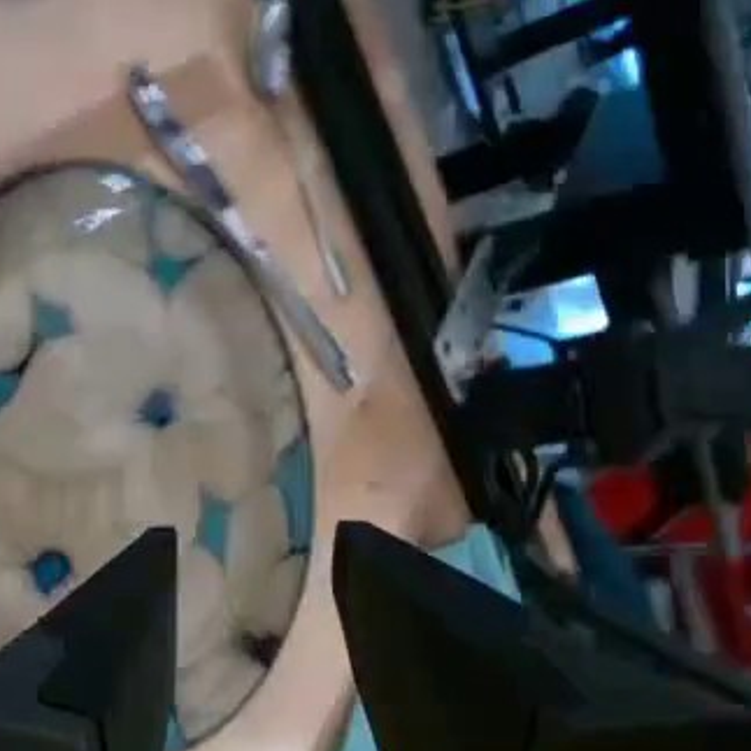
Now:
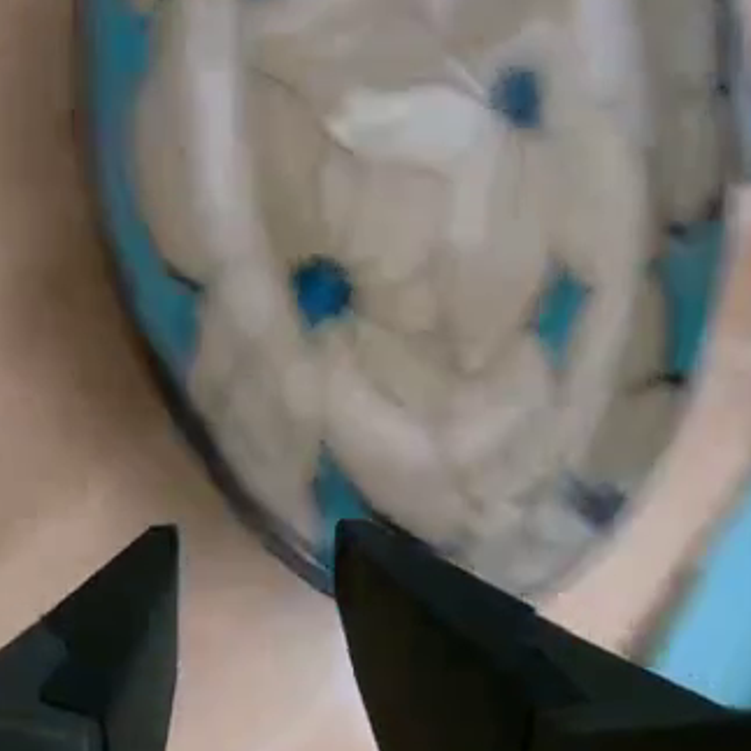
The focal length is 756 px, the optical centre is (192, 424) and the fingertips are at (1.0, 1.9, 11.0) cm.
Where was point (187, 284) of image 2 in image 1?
out of view
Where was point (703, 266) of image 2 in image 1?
[304, 468]
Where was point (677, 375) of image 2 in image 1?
[302, 547]
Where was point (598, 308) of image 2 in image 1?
[236, 518]
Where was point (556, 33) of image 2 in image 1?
[176, 365]
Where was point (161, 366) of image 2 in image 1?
out of view
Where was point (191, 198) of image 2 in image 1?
out of view
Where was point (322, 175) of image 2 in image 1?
[38, 498]
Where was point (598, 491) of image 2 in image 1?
[261, 637]
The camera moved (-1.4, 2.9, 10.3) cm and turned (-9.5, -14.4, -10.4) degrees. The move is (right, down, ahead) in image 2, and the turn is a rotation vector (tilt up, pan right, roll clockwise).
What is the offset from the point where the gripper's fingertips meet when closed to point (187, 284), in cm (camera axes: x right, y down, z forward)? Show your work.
Same point in image 1: out of view, so can't triangulate
Depth ≈ 13.6 cm
Right of the camera = (x - centre x) * depth / focal length = (187 - 192) * 13.6 / 756 = -0.1 cm
Down from the camera = (y - centre y) * depth / focal length = (284 - 424) * 13.6 / 756 = -2.5 cm
Offset = (right, down, depth) - fingertips = (-0.1, -2.5, 13.6) - (1.0, 1.9, 11.0) = (-1.1, -4.4, 2.6) cm
Between the fingers? no
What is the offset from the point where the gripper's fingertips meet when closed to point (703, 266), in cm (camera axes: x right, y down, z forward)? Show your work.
Same point in image 1: (304, 468)
Lens distortion: small
With the camera's turn undone = (304, 468) rotated by (9.5, 14.4, 10.4) degrees = (511, 380)
Parallax in x = 511 - 703 = -192 px
Pixels from centre = 511 - 192 = 319 px
Depth = (focal length * move right - pixels from centre * move ahead) / parallax = (756 * (-1.4) - 319 * 10.3) / (-192) = (-1058.4 - 3285.7) / (-192) = -4344.1 / (-192) = 22.6 cm
Right of the camera ≈ 15.4 cm
Down from the camera ≈ -4.8 cm
Offset = (right, down, depth) - fingertips = (15.4, -4.8, 22.6) - (1.0, 1.9, 11.0) = (14.4, -6.7, 11.6) cm
Between the fingers? no
